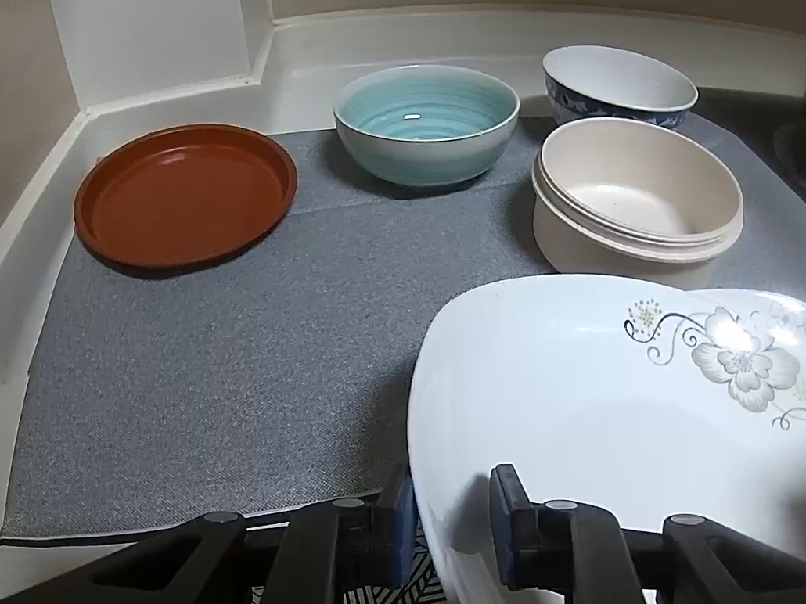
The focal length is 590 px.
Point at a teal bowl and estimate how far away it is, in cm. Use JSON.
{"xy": [425, 124], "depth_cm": 39.4}
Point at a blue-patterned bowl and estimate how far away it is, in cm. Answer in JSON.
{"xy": [620, 84], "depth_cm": 41.6}
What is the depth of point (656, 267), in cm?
27.2
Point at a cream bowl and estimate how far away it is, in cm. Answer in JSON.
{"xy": [635, 201], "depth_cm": 35.7}
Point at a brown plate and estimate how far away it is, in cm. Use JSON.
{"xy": [185, 196], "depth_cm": 33.9}
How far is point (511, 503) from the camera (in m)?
0.120
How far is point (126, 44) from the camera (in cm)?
33.5
